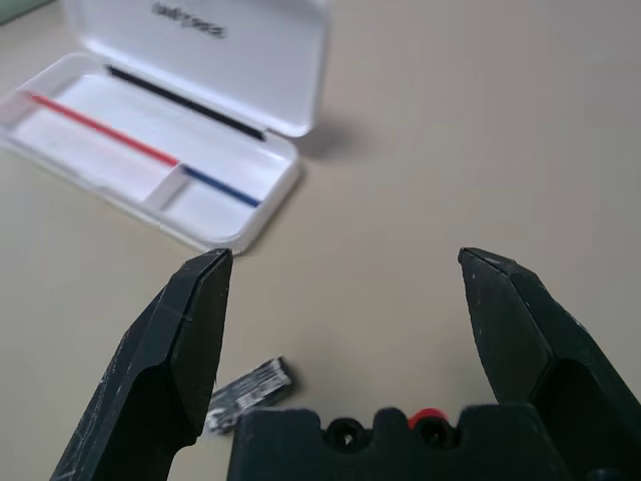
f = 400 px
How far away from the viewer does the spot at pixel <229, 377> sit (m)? 0.198
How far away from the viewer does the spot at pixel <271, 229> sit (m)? 0.245
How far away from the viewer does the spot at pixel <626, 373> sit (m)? 0.199
